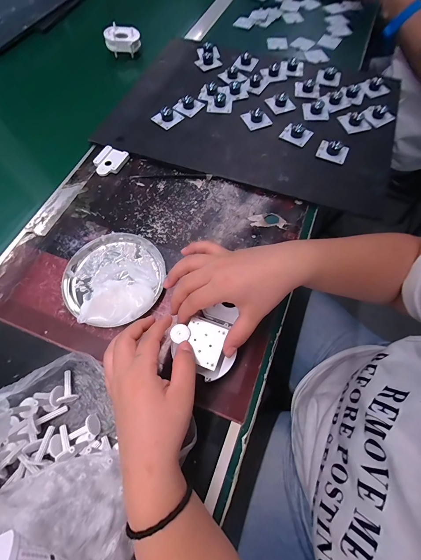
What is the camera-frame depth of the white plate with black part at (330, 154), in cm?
40.9
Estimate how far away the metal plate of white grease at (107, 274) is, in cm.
32.9
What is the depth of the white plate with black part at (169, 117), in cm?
44.9
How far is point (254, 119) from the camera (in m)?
0.44
